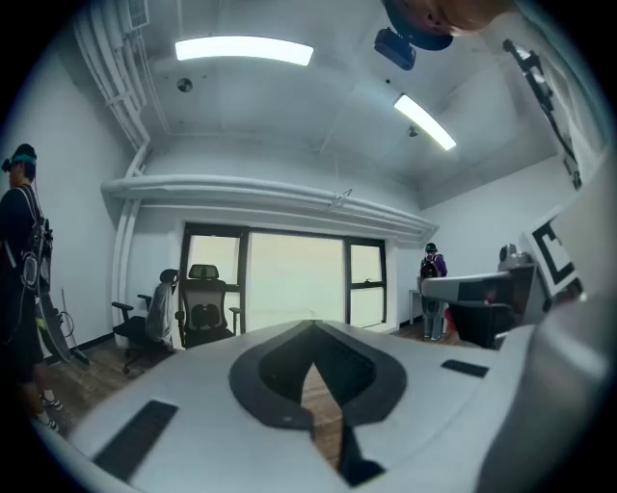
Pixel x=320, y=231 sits 2.3 m from the camera.
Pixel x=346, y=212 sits 2.0 m from the camera.
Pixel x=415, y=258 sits 2.8 m from the camera.
